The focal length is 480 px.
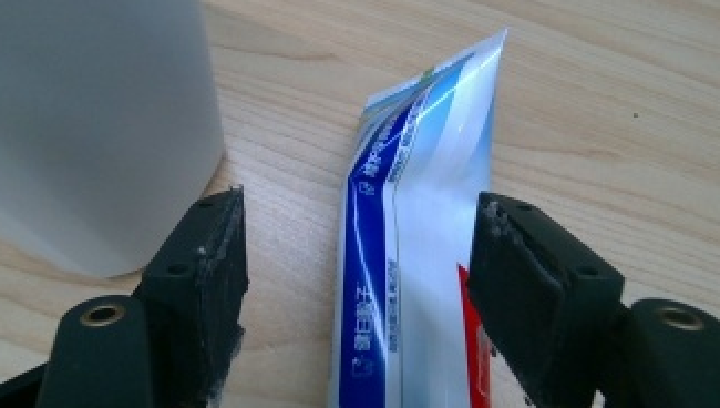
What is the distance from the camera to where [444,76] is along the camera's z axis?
14.5cm

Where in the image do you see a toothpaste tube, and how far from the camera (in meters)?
(410, 225), 0.131 meters

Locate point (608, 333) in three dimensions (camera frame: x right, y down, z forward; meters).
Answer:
(0.037, 0.020, 0.075)

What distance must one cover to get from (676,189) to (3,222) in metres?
0.21

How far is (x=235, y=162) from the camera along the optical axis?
16.7 cm

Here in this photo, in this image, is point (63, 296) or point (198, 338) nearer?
point (198, 338)

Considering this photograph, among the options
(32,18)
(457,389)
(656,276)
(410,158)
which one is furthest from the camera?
(656,276)

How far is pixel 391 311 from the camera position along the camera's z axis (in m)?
0.12

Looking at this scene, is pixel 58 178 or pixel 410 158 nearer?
pixel 58 178

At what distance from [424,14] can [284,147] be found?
89 millimetres

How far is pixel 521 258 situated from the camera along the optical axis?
0.280 feet

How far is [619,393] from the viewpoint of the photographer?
72 millimetres

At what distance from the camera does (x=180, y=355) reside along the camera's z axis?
72 millimetres

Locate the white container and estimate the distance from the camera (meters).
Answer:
(29, 92), 0.074 meters

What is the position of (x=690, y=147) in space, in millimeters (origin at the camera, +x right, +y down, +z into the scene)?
(125, -21, 193)

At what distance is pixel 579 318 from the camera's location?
7.4cm

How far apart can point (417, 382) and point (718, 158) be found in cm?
15.8

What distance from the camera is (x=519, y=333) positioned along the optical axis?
86 millimetres

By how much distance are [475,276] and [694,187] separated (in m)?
0.12
